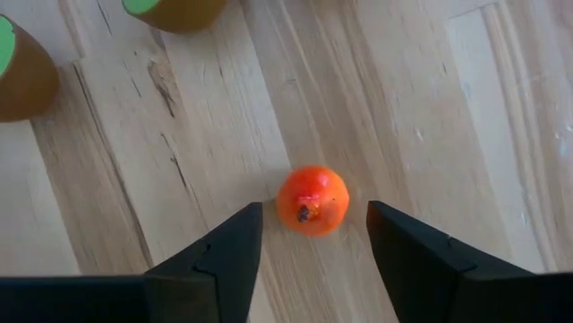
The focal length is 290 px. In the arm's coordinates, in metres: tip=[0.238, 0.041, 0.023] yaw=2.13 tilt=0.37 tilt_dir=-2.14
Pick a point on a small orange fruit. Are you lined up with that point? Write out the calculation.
Small orange fruit: pixel (313, 198)
Going straight down, the gripper lands at: (321, 207)
Gap right in the picture ≈ -0.004 m
Gap up in the picture ≈ 0.004 m
Picture right, in the arm's axes = (cos(yaw), sin(yaw)) = (cos(2.13), sin(2.13)) = (-0.531, 0.848)
Picture up, in the arm's axes = (-sin(yaw), cos(yaw)) = (-0.848, -0.531)
Move = gap right * picture right + gap up * picture up = -0.004 * (-0.531, 0.848) + 0.004 * (-0.848, -0.531) = (-0.001, -0.006) m
New position = tip + move = (0.238, 0.041) + (-0.001, -0.006) = (0.237, 0.035) m
Length of the move = sqrt((-0.001)^2 + (-0.006)^2) = 0.006 m
Lined up (within 0.02 m)? 0.006 < 0.02, so yes
